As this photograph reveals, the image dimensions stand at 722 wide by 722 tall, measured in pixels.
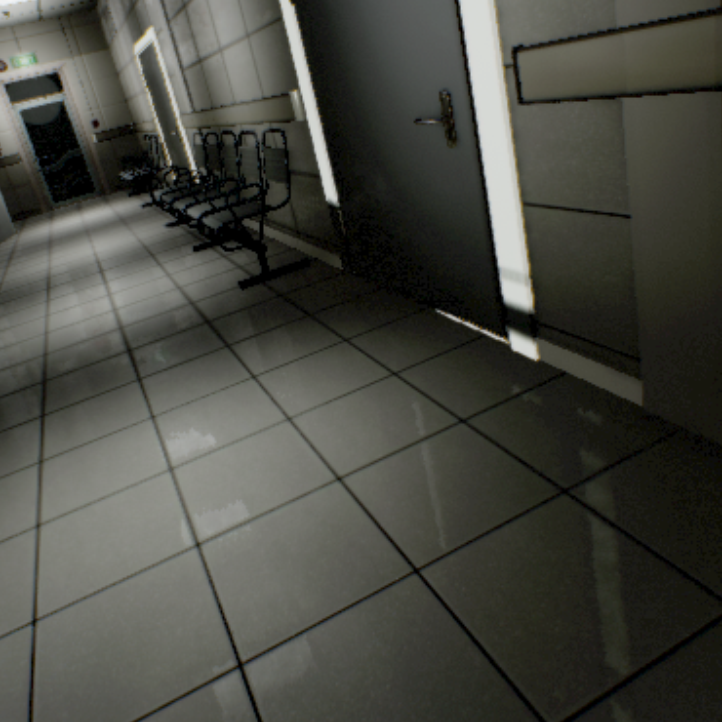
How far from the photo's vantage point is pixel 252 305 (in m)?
3.94

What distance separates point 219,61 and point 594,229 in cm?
411

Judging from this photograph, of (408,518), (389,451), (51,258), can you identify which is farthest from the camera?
(51,258)

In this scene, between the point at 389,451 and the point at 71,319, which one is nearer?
the point at 389,451

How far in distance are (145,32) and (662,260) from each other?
24.9ft

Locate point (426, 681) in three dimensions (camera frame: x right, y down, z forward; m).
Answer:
(0.13, 0.69, 1.45)

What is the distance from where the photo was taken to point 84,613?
1824mm

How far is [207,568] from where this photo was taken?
6.21 ft

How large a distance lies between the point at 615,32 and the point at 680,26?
0.19 m

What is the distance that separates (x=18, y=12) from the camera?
30.2 ft

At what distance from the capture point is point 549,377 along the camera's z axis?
2.46 metres

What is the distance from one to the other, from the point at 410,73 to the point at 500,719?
2276 mm

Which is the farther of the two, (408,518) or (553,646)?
(408,518)

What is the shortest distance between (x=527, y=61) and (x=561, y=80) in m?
0.15

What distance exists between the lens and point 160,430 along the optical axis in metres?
2.71

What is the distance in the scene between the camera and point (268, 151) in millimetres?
4497

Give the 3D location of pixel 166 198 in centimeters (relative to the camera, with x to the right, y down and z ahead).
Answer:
(-199, -167, 608)

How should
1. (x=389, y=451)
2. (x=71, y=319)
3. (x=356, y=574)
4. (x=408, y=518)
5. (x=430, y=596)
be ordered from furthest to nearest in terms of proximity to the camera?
(x=71, y=319) > (x=389, y=451) > (x=408, y=518) > (x=356, y=574) > (x=430, y=596)

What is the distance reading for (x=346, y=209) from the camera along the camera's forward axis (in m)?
3.72

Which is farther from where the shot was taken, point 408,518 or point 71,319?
point 71,319

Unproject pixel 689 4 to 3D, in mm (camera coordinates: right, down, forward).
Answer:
(768, -844, 1458)

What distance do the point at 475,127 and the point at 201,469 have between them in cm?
166

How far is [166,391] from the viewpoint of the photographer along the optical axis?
10.0 ft
